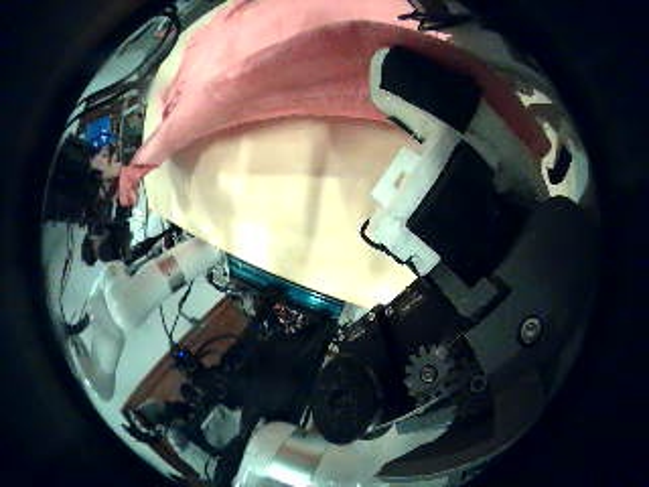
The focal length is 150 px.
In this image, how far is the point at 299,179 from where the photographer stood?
0.18m

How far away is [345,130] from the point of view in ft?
0.46

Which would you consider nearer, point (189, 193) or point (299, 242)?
point (299, 242)

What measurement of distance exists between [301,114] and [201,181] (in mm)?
225

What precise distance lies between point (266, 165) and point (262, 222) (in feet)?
0.28

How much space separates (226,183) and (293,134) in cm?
13.9

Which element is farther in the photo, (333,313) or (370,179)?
(333,313)

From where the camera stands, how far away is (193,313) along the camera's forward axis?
1209 mm

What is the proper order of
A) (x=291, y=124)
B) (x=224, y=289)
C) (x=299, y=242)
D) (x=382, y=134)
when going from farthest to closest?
(x=224, y=289) > (x=299, y=242) > (x=291, y=124) > (x=382, y=134)

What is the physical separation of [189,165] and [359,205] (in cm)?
33.7

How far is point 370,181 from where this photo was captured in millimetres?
154

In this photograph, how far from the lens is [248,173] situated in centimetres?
19.8

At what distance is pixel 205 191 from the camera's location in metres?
0.24

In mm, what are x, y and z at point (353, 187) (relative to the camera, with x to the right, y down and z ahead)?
(38, -57, 163)

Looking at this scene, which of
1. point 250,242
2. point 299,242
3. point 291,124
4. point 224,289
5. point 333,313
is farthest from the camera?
point 224,289

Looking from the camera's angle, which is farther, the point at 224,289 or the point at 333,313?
the point at 224,289

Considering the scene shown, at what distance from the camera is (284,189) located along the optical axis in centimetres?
19.0

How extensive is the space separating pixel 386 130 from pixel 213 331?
5.991 feet

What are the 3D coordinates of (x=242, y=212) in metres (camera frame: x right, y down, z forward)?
(-0.124, -0.044, 0.230)

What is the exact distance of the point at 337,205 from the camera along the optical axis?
0.18 metres

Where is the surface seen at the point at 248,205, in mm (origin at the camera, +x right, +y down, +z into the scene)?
(-109, -52, 220)

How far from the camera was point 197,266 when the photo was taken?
303mm

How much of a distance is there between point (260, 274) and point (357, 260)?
9.95 inches
